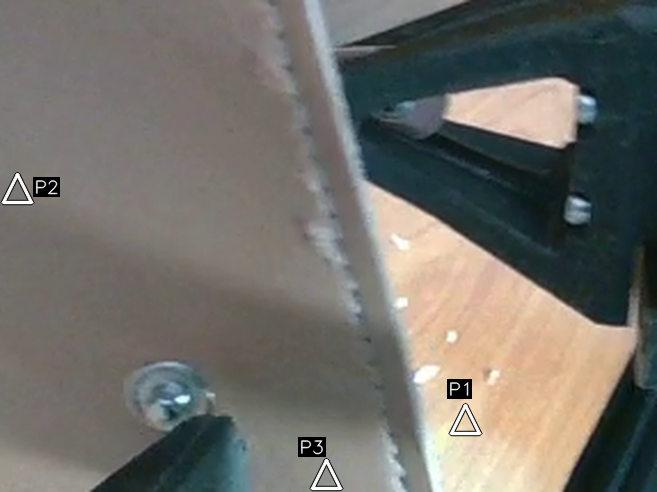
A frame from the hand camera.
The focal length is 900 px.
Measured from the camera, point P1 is 0.277 meters away.
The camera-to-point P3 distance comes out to 0.107 meters.
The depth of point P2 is 0.099 meters.
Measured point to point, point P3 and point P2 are 0.046 meters apart.
